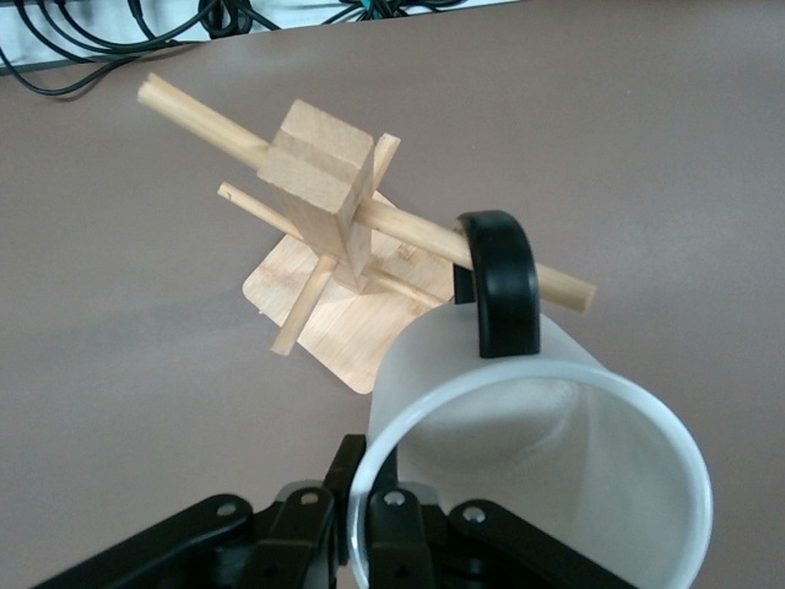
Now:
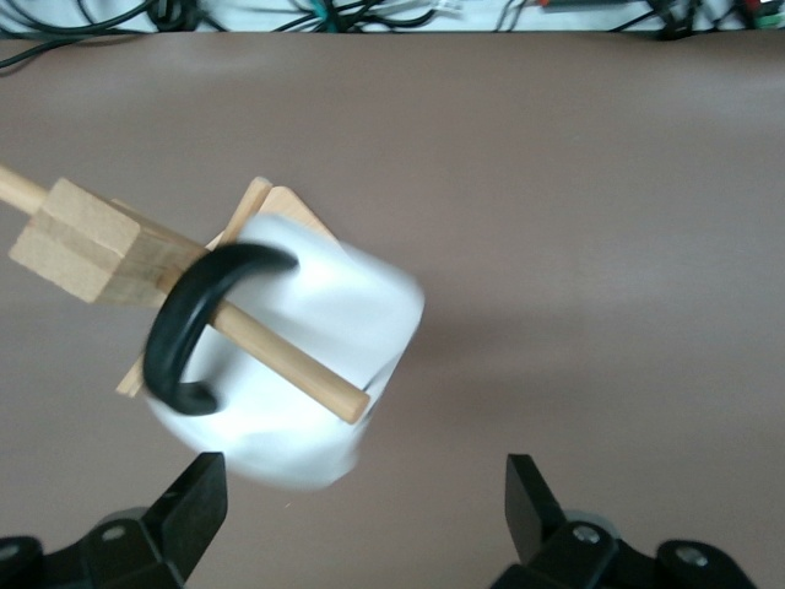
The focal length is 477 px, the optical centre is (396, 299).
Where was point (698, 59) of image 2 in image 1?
out of view
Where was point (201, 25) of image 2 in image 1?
[253, 27]
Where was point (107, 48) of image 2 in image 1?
[167, 60]
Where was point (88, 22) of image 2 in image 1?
[148, 37]
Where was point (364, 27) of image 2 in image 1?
[408, 10]
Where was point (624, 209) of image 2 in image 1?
[684, 156]
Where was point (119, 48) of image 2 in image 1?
[179, 58]
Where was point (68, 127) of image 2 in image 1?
[138, 139]
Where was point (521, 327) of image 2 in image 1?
[597, 283]
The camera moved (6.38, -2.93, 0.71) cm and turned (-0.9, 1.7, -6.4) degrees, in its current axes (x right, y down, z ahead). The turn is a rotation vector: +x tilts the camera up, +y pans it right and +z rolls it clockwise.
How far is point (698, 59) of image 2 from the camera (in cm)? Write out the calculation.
Same point in image 1: out of view, so can't triangulate
Estimated depth ~ 50.9 cm
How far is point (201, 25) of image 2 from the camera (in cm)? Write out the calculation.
Same point in image 1: (253, 27)
Lens distortion: small
Corrected for the turn = (253, 27) rotated by (0.9, -1.7, 6.4) degrees = (268, -1)
Disparity in x = 268 - 201 = 67 px
Pixels from centre = 268 - 396 = -128 px
Depth = (focal length * move right - pixels from centre * move ahead) / disparity = (477 * 6.38 - (-128) * 0.71) / 67 = (3043.26 - (-90.88)) / 67 = 3134.14 / 67 = 46.8 cm
